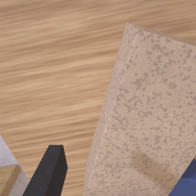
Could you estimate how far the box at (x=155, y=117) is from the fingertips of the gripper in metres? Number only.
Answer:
0.038
